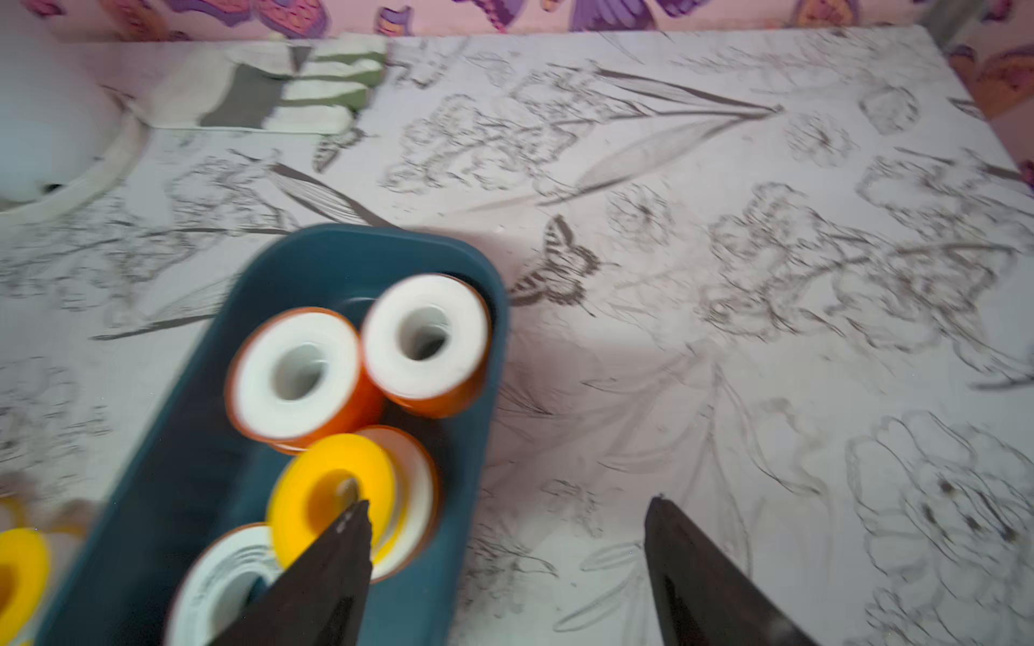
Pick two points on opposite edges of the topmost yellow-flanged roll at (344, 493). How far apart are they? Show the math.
Real size ≈ 6.3 cm
Edges: (268, 510), (396, 483)
Size in pixels = √((396 - 268)² + (510 - 483)²) = 131 px
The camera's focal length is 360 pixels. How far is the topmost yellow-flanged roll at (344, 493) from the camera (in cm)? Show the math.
Depth = focal length × real size / size in pixels = 360 × 6.3 / 131 = 17.3 cm
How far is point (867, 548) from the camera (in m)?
0.194
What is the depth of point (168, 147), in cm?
37.5
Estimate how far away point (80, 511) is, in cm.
23.1
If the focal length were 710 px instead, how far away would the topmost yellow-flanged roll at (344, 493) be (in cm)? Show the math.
Depth = focal length × real size / size in pixels = 710 × 6.3 / 131 = 34.1 cm
